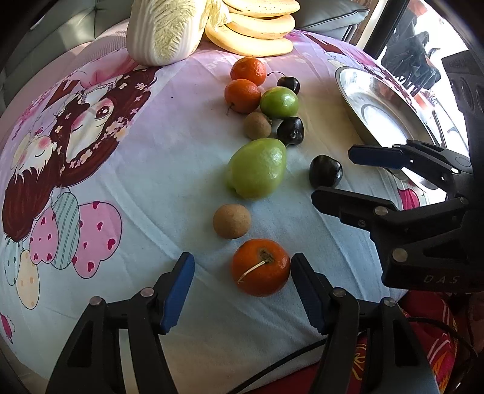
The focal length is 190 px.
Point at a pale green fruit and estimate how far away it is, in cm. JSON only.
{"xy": [256, 168], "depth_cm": 11.7}
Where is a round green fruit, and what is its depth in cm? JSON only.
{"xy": [279, 103], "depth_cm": 14.0}
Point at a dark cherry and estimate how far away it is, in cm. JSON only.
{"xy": [325, 170], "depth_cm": 13.5}
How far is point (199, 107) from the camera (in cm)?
16.4
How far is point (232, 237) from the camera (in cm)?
11.9
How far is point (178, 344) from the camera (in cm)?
9.9
